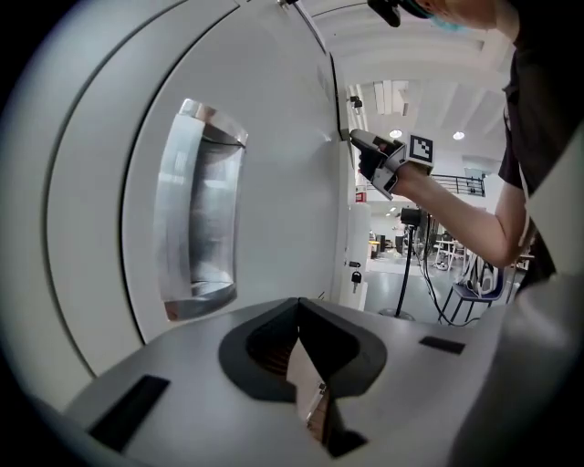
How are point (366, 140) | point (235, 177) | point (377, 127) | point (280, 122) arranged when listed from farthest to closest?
point (377, 127)
point (366, 140)
point (280, 122)
point (235, 177)

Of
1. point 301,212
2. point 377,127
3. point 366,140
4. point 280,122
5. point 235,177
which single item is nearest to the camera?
point 235,177

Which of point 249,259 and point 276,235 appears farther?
point 276,235

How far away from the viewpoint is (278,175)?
109 millimetres

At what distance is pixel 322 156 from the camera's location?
0.194m

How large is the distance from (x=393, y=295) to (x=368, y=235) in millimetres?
1747

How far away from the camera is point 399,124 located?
3439mm

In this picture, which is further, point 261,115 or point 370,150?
point 370,150

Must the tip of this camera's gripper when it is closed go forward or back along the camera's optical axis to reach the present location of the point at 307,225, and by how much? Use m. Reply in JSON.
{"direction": "forward", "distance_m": 0.054}

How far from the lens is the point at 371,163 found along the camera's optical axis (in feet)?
0.999

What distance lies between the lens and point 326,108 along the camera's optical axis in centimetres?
20.5

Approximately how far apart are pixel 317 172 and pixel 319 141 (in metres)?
0.054

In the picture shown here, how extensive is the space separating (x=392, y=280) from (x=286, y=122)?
293.5 cm

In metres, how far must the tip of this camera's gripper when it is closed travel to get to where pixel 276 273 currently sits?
0.030

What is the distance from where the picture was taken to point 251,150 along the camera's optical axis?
0.081m

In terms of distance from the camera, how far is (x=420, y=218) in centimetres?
94.5

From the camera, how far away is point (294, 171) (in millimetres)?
129

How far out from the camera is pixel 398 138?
4.060m

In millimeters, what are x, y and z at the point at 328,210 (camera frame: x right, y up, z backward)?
(55, 35, -224)

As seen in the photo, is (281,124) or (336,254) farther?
(336,254)

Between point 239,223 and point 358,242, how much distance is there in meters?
0.572

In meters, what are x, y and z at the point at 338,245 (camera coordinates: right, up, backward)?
(0.091, -0.030, -0.283)

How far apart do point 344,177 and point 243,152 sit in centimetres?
25.5

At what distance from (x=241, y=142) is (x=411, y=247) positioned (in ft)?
4.902

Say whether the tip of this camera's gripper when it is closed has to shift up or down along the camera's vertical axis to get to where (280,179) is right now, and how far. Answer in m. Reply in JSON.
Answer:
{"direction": "up", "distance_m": 0.098}

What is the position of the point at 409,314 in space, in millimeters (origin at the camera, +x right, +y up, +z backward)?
(1278, -930, -1140)

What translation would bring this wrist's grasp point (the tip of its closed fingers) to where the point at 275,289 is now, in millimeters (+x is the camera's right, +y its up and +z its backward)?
(-26, 2, -6)
